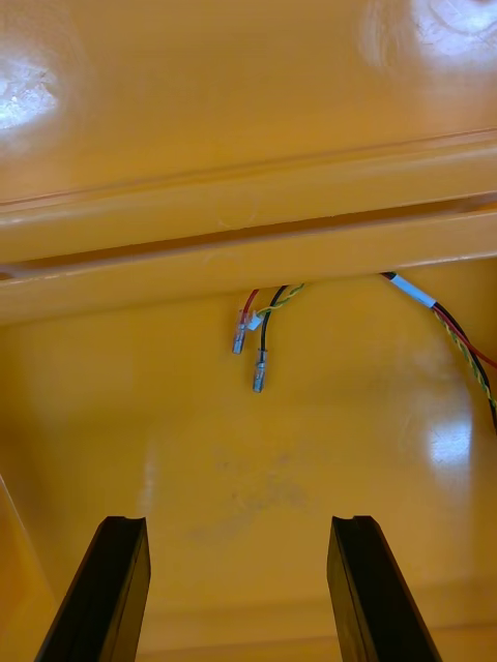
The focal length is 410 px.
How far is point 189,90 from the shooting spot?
166mm

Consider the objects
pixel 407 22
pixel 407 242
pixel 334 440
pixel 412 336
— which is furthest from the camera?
pixel 334 440

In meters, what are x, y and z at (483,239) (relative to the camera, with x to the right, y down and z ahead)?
(0.075, -0.028, 0.124)

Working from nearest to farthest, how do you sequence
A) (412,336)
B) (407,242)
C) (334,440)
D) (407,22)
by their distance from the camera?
(407,242)
(407,22)
(412,336)
(334,440)

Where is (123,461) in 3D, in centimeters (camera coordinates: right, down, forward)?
(-6.5, 7.4, 22.9)

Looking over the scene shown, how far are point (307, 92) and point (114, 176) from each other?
88 millimetres

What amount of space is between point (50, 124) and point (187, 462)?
17.9cm

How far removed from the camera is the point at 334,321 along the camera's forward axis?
20.1cm

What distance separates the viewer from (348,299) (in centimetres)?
19.7

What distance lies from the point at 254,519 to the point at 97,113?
0.228m

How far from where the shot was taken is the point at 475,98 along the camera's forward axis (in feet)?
0.549

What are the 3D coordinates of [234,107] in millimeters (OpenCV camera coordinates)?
(-2, -93, 168)

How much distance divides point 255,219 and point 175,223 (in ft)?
0.079

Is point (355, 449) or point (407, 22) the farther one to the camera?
point (355, 449)

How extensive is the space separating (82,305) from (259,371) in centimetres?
9.7

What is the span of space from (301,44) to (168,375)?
6.23 inches

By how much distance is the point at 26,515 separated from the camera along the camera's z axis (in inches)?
9.59

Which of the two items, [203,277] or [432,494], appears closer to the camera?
[203,277]

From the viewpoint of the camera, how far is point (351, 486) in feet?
0.772

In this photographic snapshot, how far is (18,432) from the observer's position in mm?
223

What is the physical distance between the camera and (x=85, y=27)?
15.8 cm

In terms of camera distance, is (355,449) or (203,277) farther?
(355,449)

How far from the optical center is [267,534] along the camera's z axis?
24.8 centimetres
